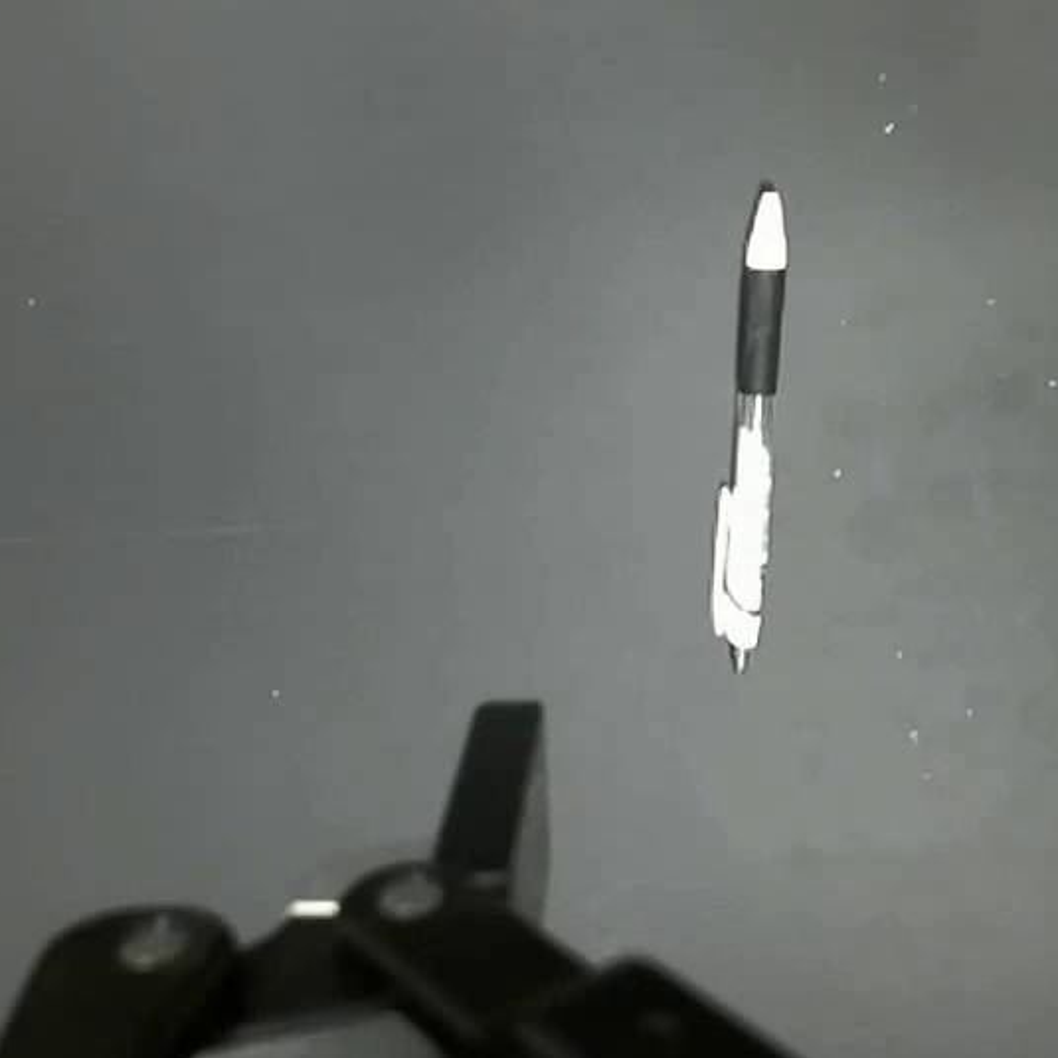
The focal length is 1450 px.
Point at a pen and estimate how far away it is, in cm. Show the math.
Pixel: (738, 546)
Edge pixels: (733, 663), (763, 183)
Apparent size = sqrt((763 - 733)**2 + (663 - 183)**2) = 481 px
Real size ~ 14.1 cm
Depth = focal length * real size / apparent size = 1450 * 14.1 / 481 = 42.5 cm
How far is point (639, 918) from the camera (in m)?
0.475
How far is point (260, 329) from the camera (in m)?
0.403
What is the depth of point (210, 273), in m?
0.398
